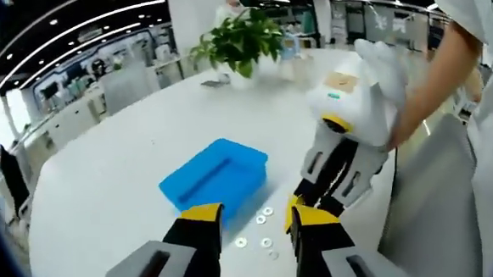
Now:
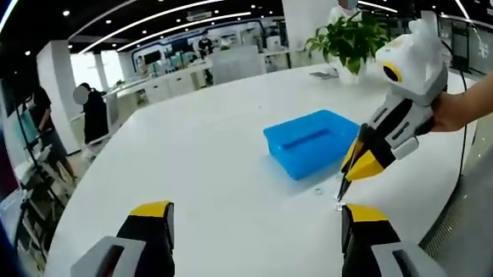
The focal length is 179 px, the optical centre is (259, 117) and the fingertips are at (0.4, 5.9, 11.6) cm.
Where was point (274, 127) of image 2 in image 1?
[168, 178]
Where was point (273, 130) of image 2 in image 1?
[168, 182]
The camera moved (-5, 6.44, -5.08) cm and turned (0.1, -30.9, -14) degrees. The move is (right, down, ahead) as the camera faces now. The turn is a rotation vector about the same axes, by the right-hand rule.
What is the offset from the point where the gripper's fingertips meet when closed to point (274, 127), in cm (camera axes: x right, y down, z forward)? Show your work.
Match in image 1: (168, 178)
Lens distortion: too large to triangulate
Depth by eye ~ 37.1 cm
Right of the camera = (x - centre x) * depth / focal length = (274 - 259) * 37.1 / 179 = 3.1 cm
Down from the camera = (y - centre y) * depth / focal length = (127 - 117) * 37.1 / 179 = 2.1 cm
From the fingertips = (right, down, depth) - fingertips = (3.1, 2.1, 37.1) - (0.4, 5.9, 11.6) = (2.7, -3.8, 25.5) cm
Would the fingertips close on that exact spot? no
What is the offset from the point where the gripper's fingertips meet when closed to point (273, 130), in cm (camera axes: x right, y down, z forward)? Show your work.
Match in image 1: (168, 182)
Lens distortion: too large to triangulate
Depth by eye ~ 37.2 cm
Right of the camera = (x - centre x) * depth / focal length = (273 - 259) * 37.2 / 179 = 2.9 cm
Down from the camera = (y - centre y) * depth / focal length = (130 - 117) * 37.2 / 179 = 2.7 cm
From the fingertips = (right, down, depth) - fingertips = (2.9, 2.7, 37.2) - (0.4, 5.9, 11.6) = (2.5, -3.2, 25.6) cm
Would the fingertips close on that exact spot? no
